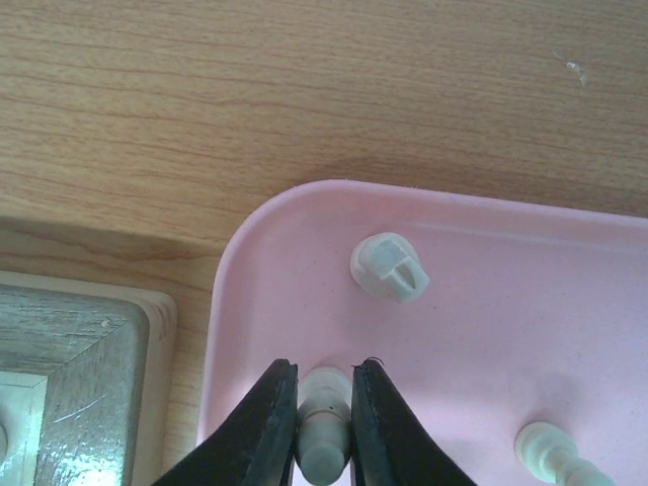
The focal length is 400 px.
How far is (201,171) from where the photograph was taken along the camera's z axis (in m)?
0.123

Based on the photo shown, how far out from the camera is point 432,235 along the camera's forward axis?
120 mm

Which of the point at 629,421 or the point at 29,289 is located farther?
the point at 629,421

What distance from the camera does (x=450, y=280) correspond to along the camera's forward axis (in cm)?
12.1

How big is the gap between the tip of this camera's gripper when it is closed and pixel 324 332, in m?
0.026

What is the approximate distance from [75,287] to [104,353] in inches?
0.94

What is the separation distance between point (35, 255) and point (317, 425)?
0.104 metres

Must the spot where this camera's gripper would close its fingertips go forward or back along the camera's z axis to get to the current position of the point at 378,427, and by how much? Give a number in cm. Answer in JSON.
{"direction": "back", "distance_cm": 3.4}

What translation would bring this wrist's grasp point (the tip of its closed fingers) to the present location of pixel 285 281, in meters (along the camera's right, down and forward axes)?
(-0.013, -0.022, 0.025)

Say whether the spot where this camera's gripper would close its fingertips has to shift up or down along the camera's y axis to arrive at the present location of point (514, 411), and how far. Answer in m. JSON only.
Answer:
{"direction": "down", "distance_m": 0.018}

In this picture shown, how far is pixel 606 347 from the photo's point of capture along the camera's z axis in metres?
0.121

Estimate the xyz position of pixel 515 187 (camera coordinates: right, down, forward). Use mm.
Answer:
(60, -17, 124)

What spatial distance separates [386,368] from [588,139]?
0.317 feet

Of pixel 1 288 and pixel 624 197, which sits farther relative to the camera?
pixel 624 197

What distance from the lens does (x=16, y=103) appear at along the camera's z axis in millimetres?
123

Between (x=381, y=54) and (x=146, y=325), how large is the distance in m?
0.105

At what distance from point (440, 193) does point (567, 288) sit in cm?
5.1

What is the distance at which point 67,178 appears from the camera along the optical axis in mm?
123

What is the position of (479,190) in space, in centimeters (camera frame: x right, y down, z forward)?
(4.9, -1.6, 12.4)

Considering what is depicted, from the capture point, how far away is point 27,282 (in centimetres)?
10.5

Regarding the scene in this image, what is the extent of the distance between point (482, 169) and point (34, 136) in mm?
141

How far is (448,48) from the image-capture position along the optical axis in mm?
125

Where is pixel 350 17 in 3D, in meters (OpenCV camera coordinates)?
(0.008, -0.071, 0.124)

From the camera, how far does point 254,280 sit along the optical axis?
4.62 inches
